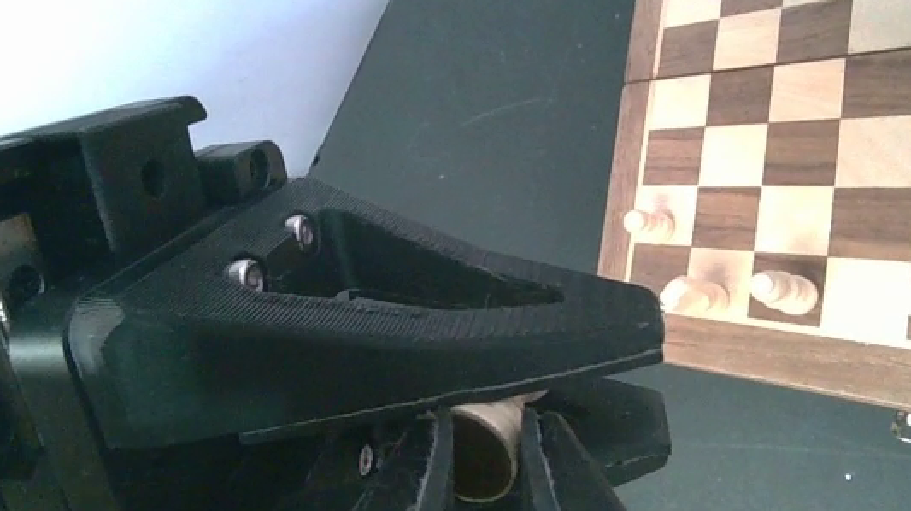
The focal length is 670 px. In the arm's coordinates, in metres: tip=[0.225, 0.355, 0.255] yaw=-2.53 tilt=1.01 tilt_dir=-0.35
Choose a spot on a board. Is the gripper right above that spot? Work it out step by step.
Board: pixel (817, 94)
Where the gripper would land: (487, 448)
Gap right in the picture ≈ 0.001 m
Gap up in the picture ≈ 0.144 m
Picture right, in the arm's axes = (cos(yaw), sin(yaw)) = (cos(-2.53), sin(-2.53)) = (-0.819, -0.574)
Picture up, in the arm's axes = (-sin(yaw), cos(yaw)) = (0.574, -0.819)
Move = gap right × picture right + gap up × picture up = 0.001 × (-0.819, -0.574) + 0.144 × (0.574, -0.819) = (0.082, -0.119) m
Target = tip + move = (0.225, 0.355) + (0.082, -0.119) = (0.307, 0.236) m
Length of the move = √(0.082² + (-0.119)²) = 0.145 m
Lined up (within 0.02 m)? 0.145 ≥ 0.02, so no
